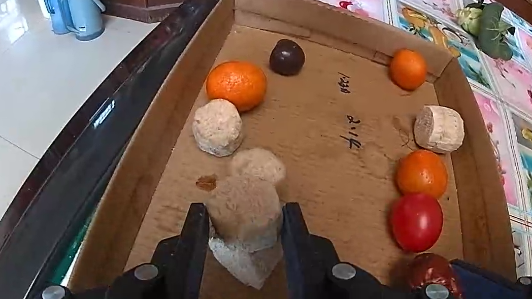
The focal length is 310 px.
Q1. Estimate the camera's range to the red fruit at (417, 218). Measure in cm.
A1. 13.5 centimetres

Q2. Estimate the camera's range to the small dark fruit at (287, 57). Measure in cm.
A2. 21.0 centimetres

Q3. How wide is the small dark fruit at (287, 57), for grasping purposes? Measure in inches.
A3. 0.9 inches

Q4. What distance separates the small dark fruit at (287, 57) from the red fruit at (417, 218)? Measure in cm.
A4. 13.3 centimetres

